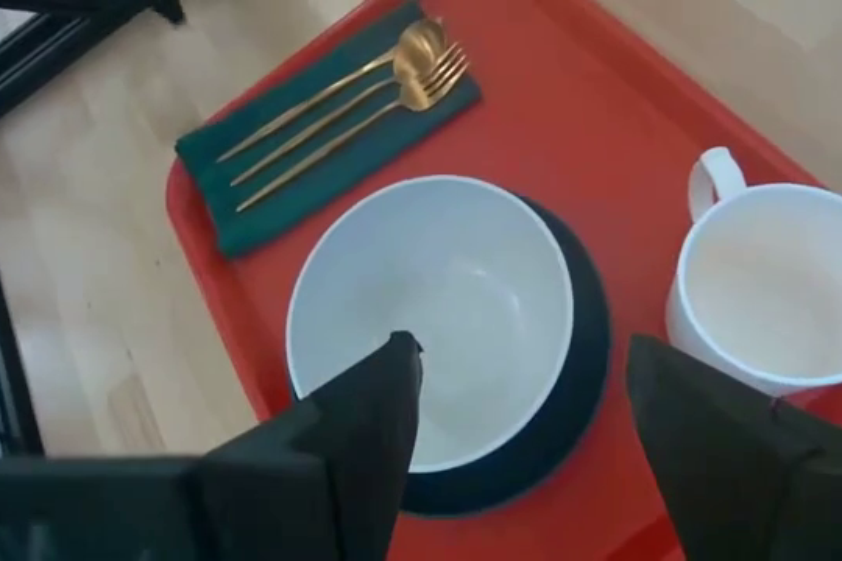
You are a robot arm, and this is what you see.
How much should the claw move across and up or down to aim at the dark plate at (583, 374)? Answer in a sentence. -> In its own frame, the gripper should go toward the dark plate at (583, 374) by 4.2 cm right and 8.0 cm down.
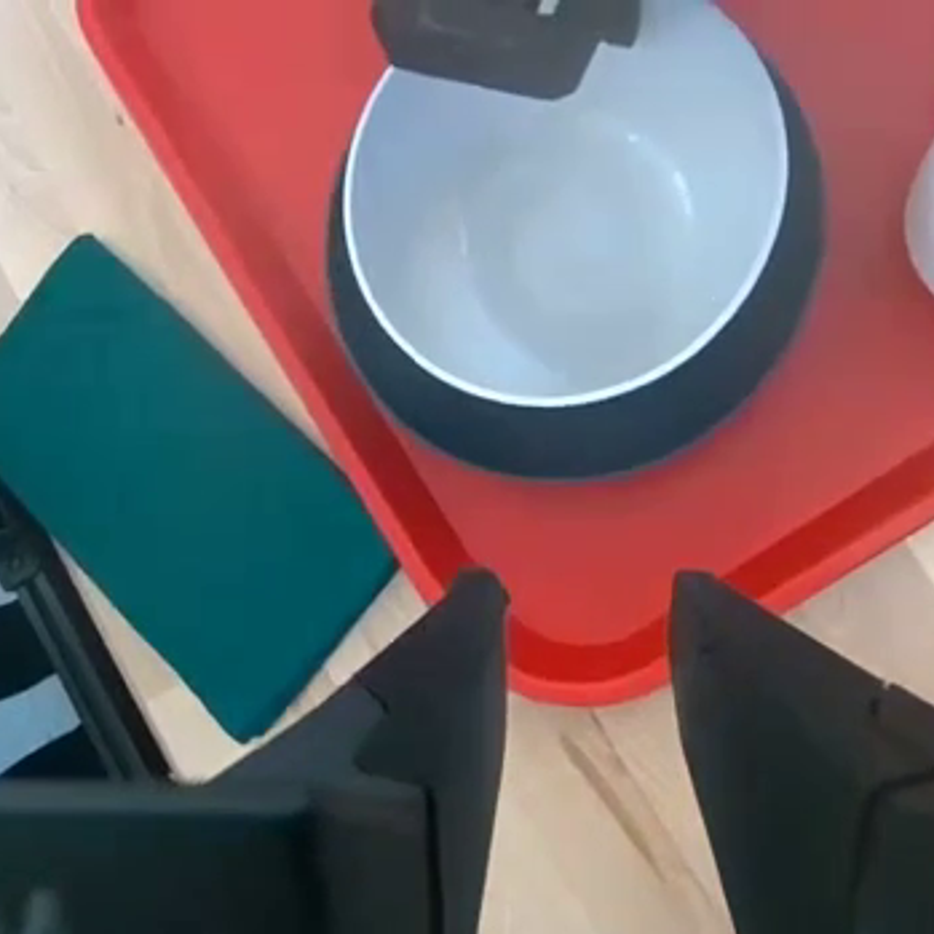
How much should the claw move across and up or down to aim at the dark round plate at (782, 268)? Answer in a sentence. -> In its own frame, the gripper should go toward the dark round plate at (782, 268) by 9.2 cm right and 1.8 cm up.
